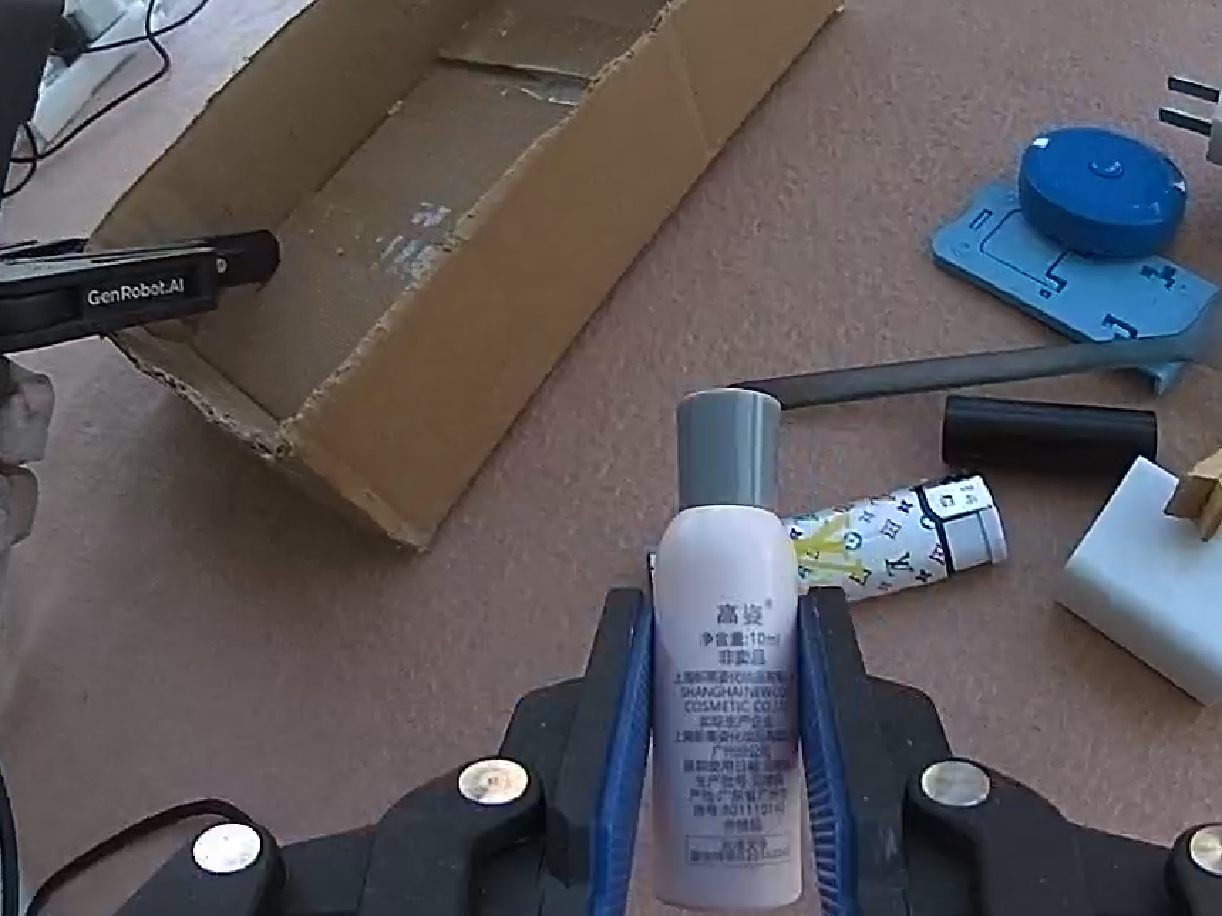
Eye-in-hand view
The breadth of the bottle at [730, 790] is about 1.7cm.
